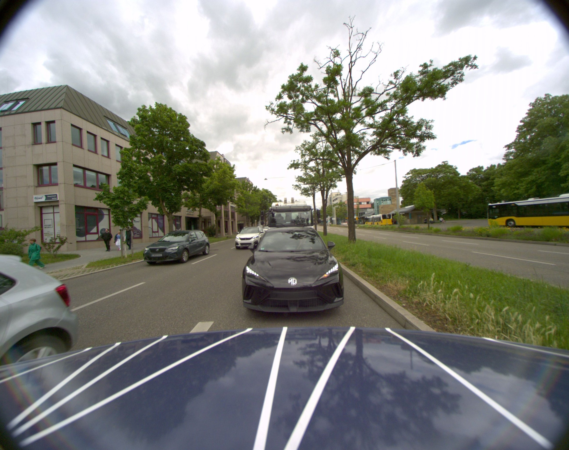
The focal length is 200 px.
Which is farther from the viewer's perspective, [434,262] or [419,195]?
[419,195]

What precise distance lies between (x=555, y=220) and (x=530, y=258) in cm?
1795

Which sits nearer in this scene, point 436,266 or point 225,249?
point 436,266

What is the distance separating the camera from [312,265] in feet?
11.8

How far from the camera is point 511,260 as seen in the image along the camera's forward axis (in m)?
7.83

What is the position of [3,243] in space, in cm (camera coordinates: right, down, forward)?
(-1674, 98, 1184)

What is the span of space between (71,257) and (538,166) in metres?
46.0

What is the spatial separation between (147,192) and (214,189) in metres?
6.73

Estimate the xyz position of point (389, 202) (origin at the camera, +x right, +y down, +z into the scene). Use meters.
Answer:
(34.08, -7.95, 65.30)

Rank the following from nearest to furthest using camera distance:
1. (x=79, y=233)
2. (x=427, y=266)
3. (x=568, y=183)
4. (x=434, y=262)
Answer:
(x=427, y=266) < (x=434, y=262) < (x=79, y=233) < (x=568, y=183)

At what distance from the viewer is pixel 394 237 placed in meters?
20.9

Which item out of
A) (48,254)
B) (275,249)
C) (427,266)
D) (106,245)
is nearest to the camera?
(275,249)

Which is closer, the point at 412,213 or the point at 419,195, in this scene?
the point at 419,195

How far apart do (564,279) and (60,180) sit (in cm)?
2702

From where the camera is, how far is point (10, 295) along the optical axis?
6.04 feet

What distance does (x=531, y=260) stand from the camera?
7.73 meters

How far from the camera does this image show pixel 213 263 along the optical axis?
961 centimetres

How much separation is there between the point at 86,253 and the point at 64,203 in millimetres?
4390

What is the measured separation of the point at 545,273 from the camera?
232 inches

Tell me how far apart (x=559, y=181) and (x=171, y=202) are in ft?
130

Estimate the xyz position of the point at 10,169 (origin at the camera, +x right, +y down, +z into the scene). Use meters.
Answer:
(-21.77, -4.57, 15.81)

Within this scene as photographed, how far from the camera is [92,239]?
17.5 metres

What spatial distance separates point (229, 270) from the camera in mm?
7867
